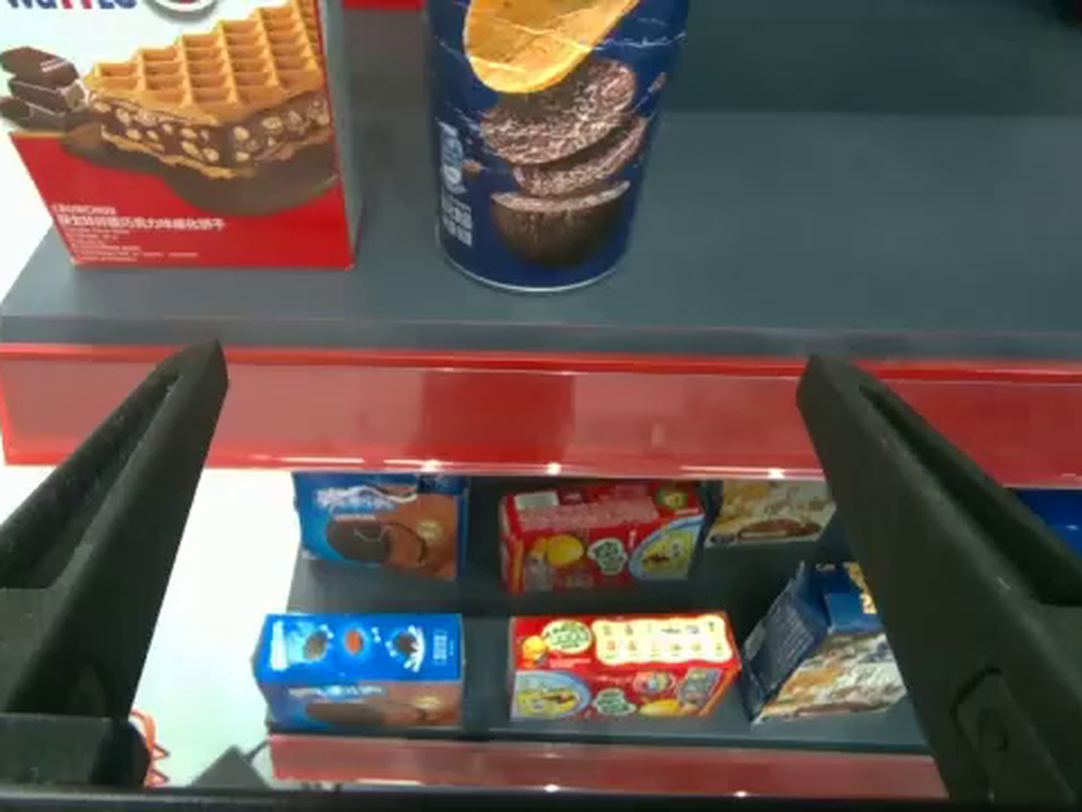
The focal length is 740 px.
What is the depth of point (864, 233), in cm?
25.3
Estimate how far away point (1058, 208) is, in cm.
26.2
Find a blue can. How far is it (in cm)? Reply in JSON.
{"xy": [548, 136], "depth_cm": 20.1}
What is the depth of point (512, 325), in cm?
22.7
